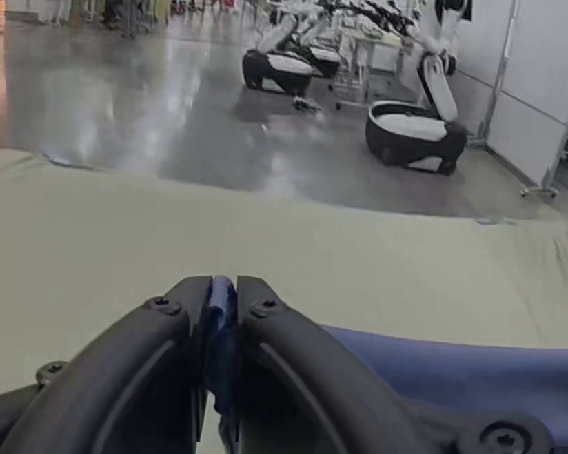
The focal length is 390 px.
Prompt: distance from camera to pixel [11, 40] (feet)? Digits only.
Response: 13.0

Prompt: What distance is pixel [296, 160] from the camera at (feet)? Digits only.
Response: 8.2

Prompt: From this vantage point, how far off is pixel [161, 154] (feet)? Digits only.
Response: 7.3

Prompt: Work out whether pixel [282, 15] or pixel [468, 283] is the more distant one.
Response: pixel [282, 15]

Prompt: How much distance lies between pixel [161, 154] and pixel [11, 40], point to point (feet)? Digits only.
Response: 12.9

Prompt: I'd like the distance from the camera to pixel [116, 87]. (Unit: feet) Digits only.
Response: 10.2

